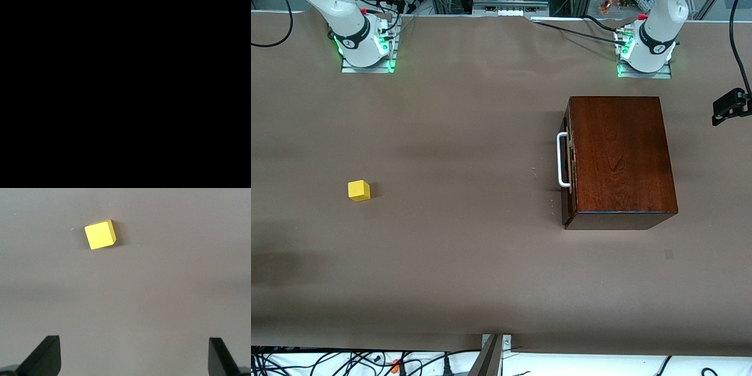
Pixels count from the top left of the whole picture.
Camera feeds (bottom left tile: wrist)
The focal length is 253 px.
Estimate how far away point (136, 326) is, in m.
0.622
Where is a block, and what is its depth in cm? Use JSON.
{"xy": [101, 235], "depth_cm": 51.6}
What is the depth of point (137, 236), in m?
0.567
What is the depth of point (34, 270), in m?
0.592
